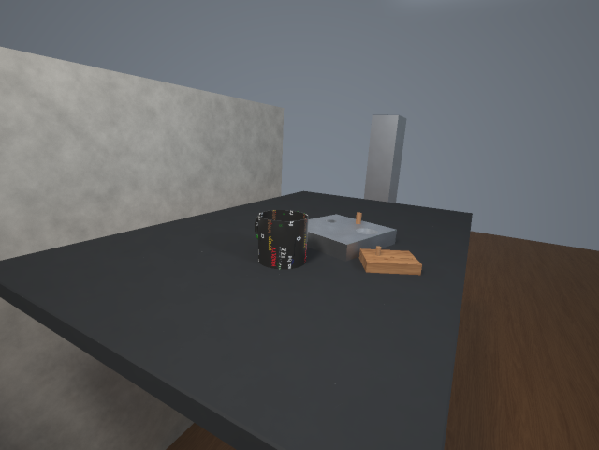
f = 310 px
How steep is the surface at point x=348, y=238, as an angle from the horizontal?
about 1°
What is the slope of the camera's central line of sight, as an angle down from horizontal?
about 15°
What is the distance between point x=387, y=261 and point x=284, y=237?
about 7.6 in
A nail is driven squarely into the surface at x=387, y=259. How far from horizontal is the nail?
about 88°
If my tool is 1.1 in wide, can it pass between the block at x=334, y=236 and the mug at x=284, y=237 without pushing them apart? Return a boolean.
true
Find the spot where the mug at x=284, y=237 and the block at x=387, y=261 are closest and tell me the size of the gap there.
about 4.3 in
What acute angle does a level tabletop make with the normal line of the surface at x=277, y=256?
about 0°
